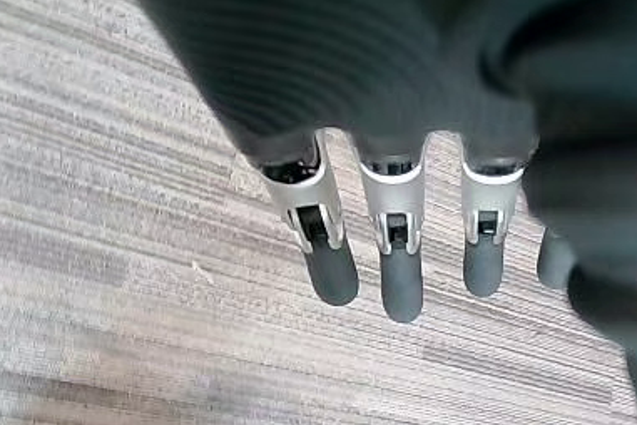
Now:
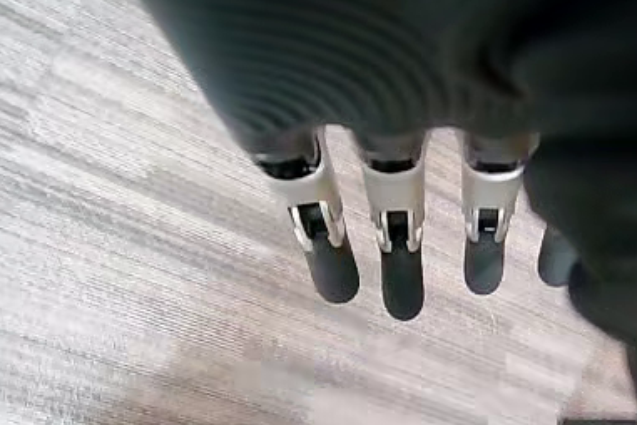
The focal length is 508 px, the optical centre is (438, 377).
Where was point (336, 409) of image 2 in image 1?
[494, 397]
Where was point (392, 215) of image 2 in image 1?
on the gripper
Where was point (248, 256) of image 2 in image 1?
hidden
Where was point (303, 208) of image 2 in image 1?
on the gripper
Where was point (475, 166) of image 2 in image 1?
on the gripper
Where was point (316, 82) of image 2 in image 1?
on the gripper
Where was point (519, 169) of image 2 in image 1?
on the gripper
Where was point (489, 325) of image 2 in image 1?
hidden
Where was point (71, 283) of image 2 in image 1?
[286, 315]
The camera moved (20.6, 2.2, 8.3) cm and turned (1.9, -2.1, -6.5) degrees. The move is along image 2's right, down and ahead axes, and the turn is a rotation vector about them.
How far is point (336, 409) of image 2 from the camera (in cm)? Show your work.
Match in image 1: (494, 397)
Lens distortion: small
With the camera's turn undone = (494, 397) rotated by (-1.9, 2.1, 6.5) degrees = (509, 421)
Disparity in x = 509 - 336 = 173 px
Pixels from centre = 509 - 438 = 71 px
Depth = (focal length * move right - pixels from centre * move ahead) / disparity = (508 * 20.6 - 71 * 8.3) / 173 = (10464.8 - 589.3) / 173 = 9875.5 / 173 = 57.1 cm
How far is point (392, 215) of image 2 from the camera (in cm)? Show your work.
Match in image 1: it moves with the camera, so can't triangulate
Depth ~ 14.6 cm
